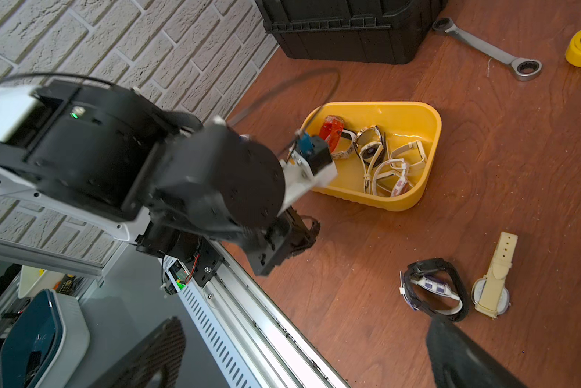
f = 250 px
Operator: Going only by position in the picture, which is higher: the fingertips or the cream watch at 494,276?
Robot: The cream watch at 494,276
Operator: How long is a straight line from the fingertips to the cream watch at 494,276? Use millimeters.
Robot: About 268 mm
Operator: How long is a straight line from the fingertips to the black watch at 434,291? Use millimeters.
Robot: About 262 mm
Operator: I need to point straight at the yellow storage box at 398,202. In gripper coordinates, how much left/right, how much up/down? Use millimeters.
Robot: 125 mm right and 80 mm down
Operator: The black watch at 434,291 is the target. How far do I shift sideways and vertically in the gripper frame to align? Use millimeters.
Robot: 151 mm right and 147 mm down
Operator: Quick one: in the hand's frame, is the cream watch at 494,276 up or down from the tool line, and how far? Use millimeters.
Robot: 109 mm down
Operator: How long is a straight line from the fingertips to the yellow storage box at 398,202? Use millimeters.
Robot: About 285 mm
